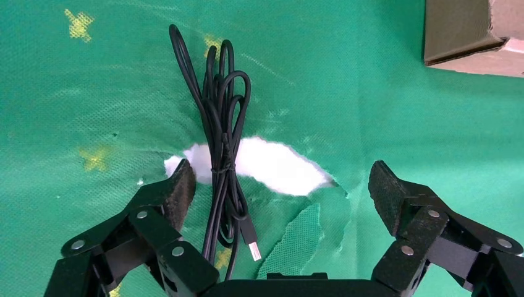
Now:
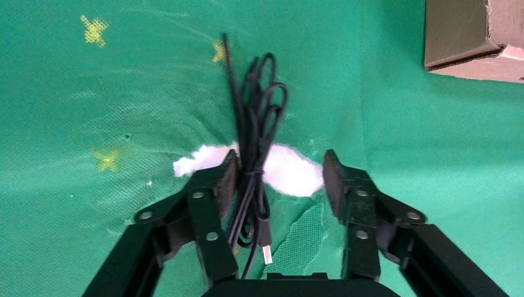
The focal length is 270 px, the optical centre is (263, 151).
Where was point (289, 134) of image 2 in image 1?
[283, 132]
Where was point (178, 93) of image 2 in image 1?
[168, 90]
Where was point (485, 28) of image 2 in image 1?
[487, 20]
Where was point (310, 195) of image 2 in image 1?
[306, 194]
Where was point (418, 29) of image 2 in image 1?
[418, 22]
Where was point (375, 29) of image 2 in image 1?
[373, 22]
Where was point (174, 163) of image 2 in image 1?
[165, 161]
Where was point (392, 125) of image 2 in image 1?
[391, 121]
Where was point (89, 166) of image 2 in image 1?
[76, 165]
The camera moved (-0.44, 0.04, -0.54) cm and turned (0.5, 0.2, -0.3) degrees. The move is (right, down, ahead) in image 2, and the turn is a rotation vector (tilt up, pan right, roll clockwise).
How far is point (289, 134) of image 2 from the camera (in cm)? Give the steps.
Match in image 1: (283, 132)
Lens distortion: small
With the camera's turn undone = (283, 132) rotated by (-0.5, -0.2, 0.3) degrees = (282, 134)
Shift in x = 282 - 289 = -7 px, too small to triangulate
Depth by eye ~ 18.1 cm
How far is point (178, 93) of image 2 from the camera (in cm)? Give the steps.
Match in image 1: (168, 90)
Lens distortion: small
With the camera's turn undone = (168, 90) rotated by (-0.5, -0.2, 0.3) degrees = (167, 92)
Shift in x = 167 - 178 = -11 px
Pixels from centre = 167 - 263 = -96 px
Depth = (focal length * move right - pixels from centre * move ahead) / shift = (270 * (-0.44) - (-96) * (-0.54)) / (-11) = (-118.8 - 51.84) / (-11) = -170.64 / (-11) = 15.5 cm
